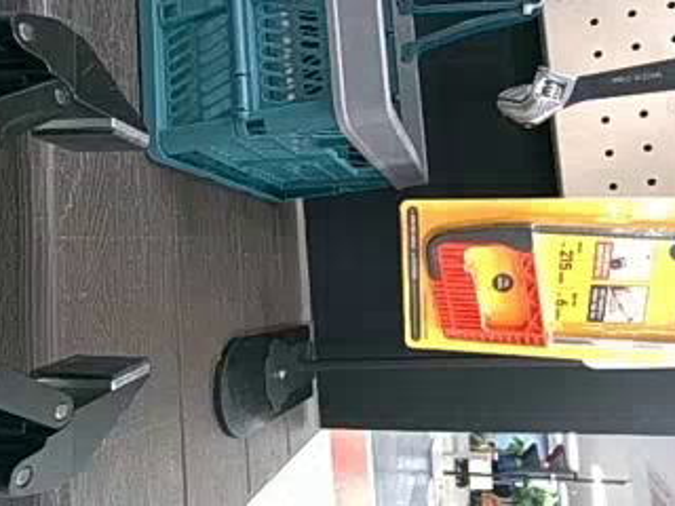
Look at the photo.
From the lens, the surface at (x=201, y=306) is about 32.0 centimeters away.
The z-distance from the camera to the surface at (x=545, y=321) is 29.9 centimeters.
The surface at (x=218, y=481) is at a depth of 31.8 centimeters.
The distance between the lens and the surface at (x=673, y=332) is 28.5 centimeters.
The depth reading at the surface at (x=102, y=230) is 24.2 centimeters.
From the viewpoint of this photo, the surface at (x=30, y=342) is 20.4 centimeters away.
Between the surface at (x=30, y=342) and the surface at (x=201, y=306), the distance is 12.4 centimeters.
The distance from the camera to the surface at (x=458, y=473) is 324.2 centimeters.
